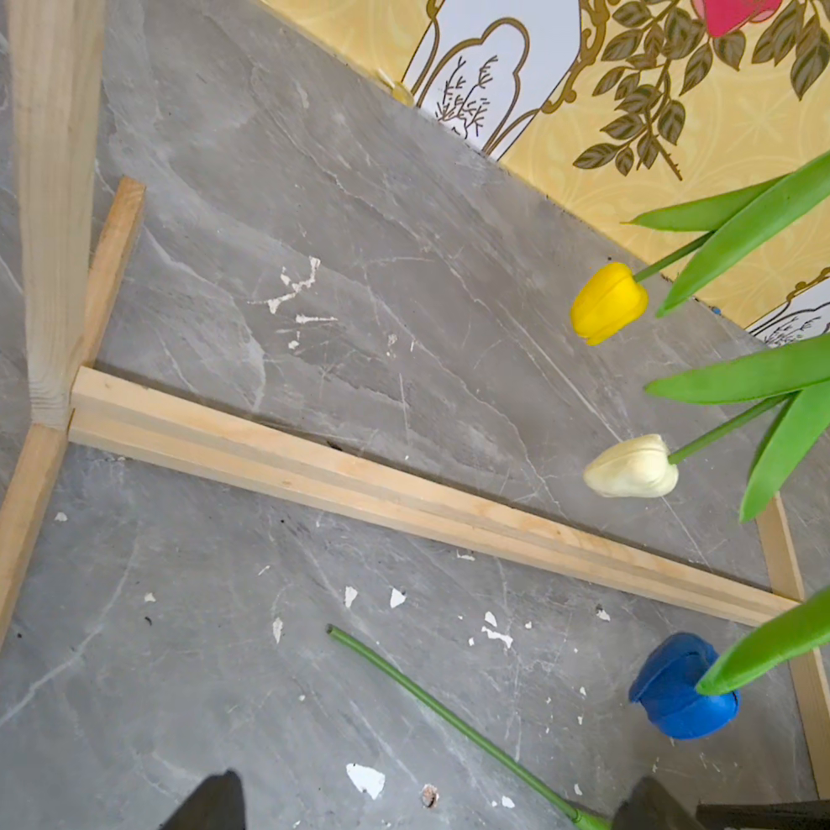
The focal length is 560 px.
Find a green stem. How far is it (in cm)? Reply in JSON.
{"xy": [564, 806], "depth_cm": 32.2}
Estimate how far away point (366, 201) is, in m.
0.429
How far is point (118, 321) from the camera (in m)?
0.292
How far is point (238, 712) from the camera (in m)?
0.255
